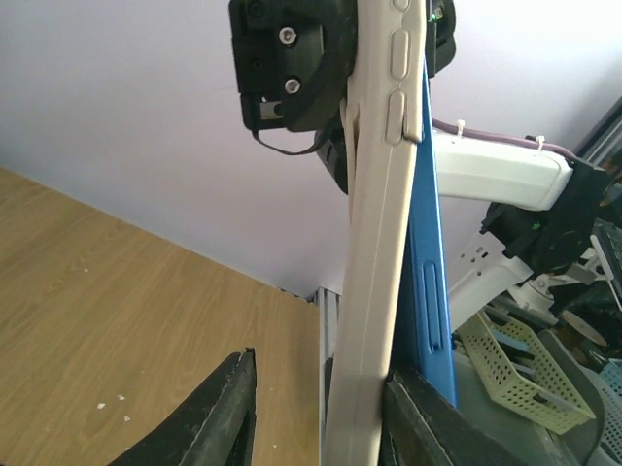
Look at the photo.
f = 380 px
* **the point at [139, 346] depth from viewpoint:** 0.499 m.
* **distance from camera to the cream case at [374, 292]:** 0.081 m.
* **measured depth of the point at [392, 111]:** 0.083 m.
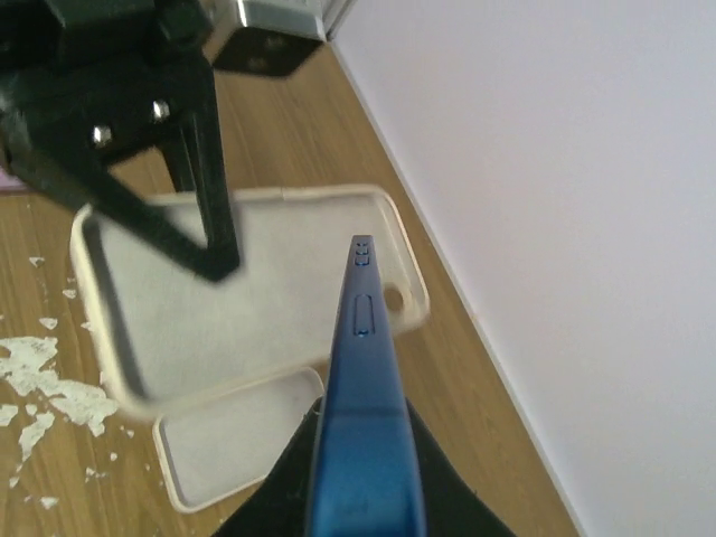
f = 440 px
* **the point at [567, 332] depth from viewpoint:** 0.533 m.
* **distance from camera to the point at [99, 77]:** 0.132 m.
* **measured depth of the point at [639, 458]:** 0.494 m.
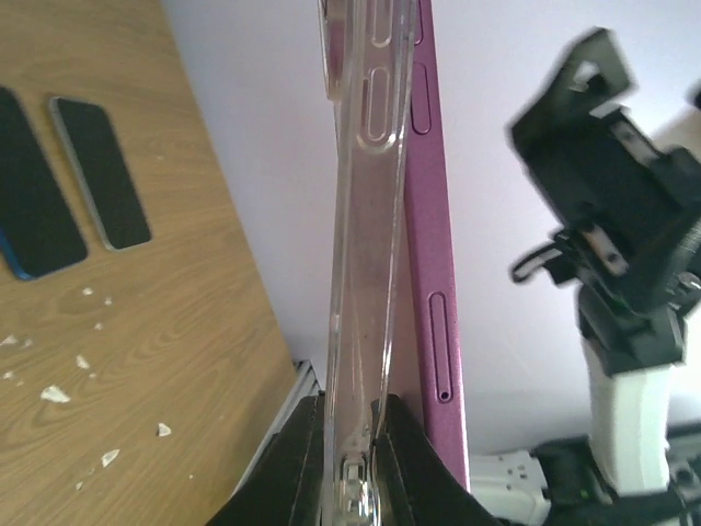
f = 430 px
* **the point at [527, 48] depth from viewpoint:** 0.632 m.
* **distance from camera to the pink phone at [433, 275]:** 0.097 m.
* **measured depth of the point at [479, 464]:** 0.483 m.
